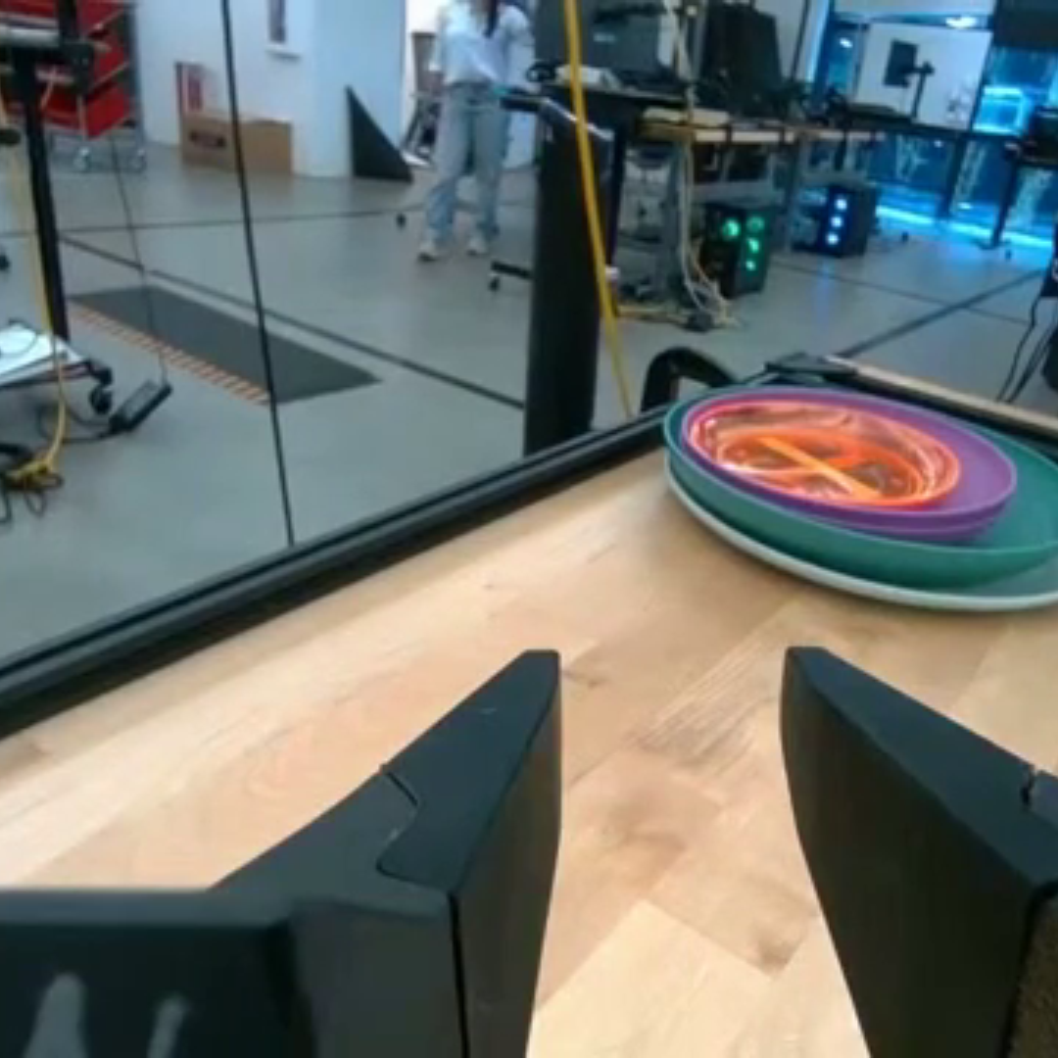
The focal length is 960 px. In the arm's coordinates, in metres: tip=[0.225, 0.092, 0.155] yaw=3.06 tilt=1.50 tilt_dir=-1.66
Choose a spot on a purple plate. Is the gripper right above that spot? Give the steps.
Purple plate: pixel (965, 512)
Going straight down, the gripper lands: below the picture
Offset right in the picture ≈ 0.206 m
Offset up in the picture ≈ 0.369 m
Picture right, in the arm's axes = (cos(yaw), sin(yaw)) = (cos(3.06), sin(3.06)) = (-0.997, 0.082)
Picture up, in the arm's axes = (-sin(yaw), cos(yaw)) = (-0.082, -0.997)
Move = offset right * picture right + offset up * picture up = 0.206 * (-0.997, 0.082) + 0.369 * (-0.082, -0.997) = (-0.236, -0.351) m
New position = tip + move = (0.225, 0.092) + (-0.236, -0.351) = (-0.011, -0.259) m
Distance to move = sqrt((-0.236)^2 + (-0.351)^2) = 0.423 m
Lined up (within 0.02 m)? 0.423 >= 0.02, so no
